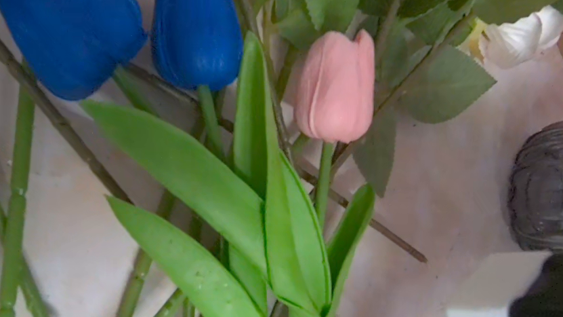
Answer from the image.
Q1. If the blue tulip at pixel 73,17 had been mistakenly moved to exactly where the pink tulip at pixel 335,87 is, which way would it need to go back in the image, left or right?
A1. left

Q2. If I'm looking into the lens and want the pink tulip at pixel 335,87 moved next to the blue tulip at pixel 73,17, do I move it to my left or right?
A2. right

